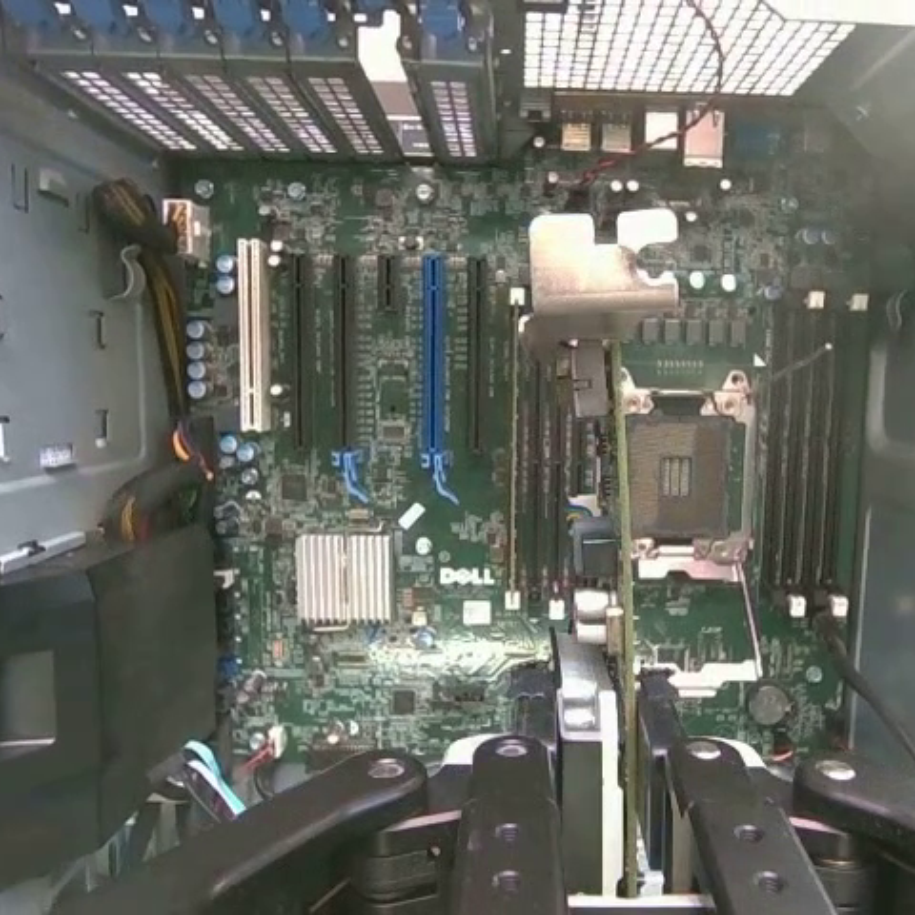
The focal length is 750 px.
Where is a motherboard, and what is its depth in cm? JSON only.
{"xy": [403, 452], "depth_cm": 35.5}
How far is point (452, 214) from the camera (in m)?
0.346
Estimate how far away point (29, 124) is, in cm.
24.5
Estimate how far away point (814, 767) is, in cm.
10.3
